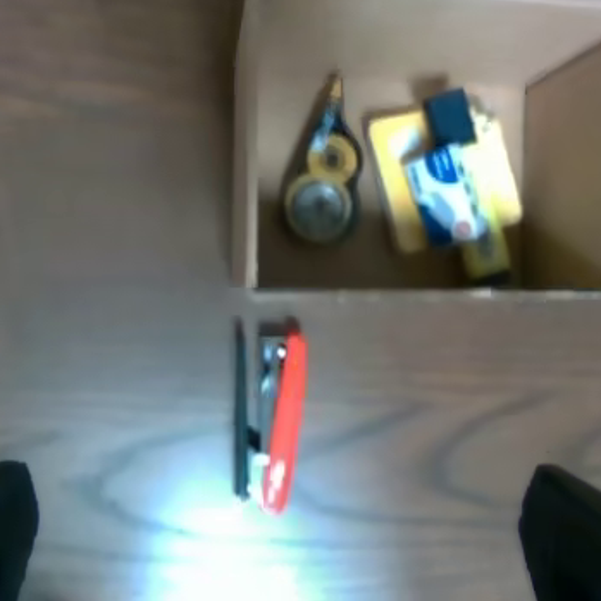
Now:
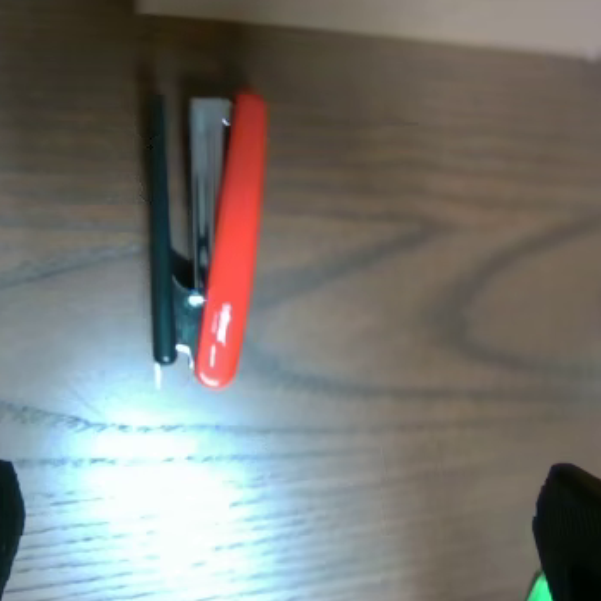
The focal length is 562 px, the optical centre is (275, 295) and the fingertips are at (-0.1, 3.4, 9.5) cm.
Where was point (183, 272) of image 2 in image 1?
[255, 442]
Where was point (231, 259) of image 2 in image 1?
[283, 436]
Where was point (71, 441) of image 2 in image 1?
[179, 545]
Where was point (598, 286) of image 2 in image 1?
[546, 443]
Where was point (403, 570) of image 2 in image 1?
out of view
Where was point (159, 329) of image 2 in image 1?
[238, 476]
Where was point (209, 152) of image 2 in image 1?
[272, 369]
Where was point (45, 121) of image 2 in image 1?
[178, 349]
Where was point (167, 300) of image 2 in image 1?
[244, 458]
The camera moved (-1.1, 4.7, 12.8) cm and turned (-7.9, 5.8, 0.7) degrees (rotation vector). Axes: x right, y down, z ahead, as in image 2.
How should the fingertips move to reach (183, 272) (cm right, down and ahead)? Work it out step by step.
Match in image 1: (255, 442)
Lens distortion: small
Corrected for the turn = (255, 442) rotated by (7.9, -5.8, -0.7) degrees = (200, 363)
Disparity in y = 363 - 272 = 91 px
Pixels from centre = 363 - 295 = 68 px
Depth = (focal length · move down - pixels from centre · move ahead) / disparity = (562 · 4.7 - 68 · 12.8) / 91 = (2641.4 - 870.4) / 91 = 1771 / 91 = 19.5 cm
Right of the camera = (x - centre x) · depth / focal length = (183 - 275) · 19.5 / 562 = -3.2 cm
Down from the camera = (y - centre y) · depth / focal length = (272 - 295) · 19.5 / 562 = -0.8 cm
Offset = (right, down, depth) - fingertips = (-3.2, -0.8, 19.5) - (-0.1, 3.4, 9.5) = (-3.1, -4.2, 10.0) cm
If I closed now, would that point be between the fingertips? no
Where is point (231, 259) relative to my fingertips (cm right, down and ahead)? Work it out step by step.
Match in image 1: (283, 436)
Lens distortion: small
Corrected for the turn = (283, 436) rotated by (7.9, -5.8, -0.7) degrees = (228, 356)
Disparity in y = 356 - 259 = 97 px
Pixels from centre = 356 - 295 = 61 px
Depth = (focal length · move down - pixels from centre · move ahead) / disparity = (562 · 4.7 - 61 · 12.8) / 97 = (2641.4 - 780.8) / 97 = 1860.6 / 97 = 19.2 cm
Right of the camera = (x - centre x) · depth / focal length = (231 - 275) · 19.2 / 562 = -1.5 cm
Down from the camera = (y - centre y) · depth / focal length = (259 - 295) · 19.2 / 562 = -1.2 cm
Offset = (right, down, depth) - fingertips = (-1.5, -1.2, 19.2) - (-0.1, 3.4, 9.5) = (-1.4, -4.6, 9.7) cm
If I closed now, would that point be between the fingertips? no
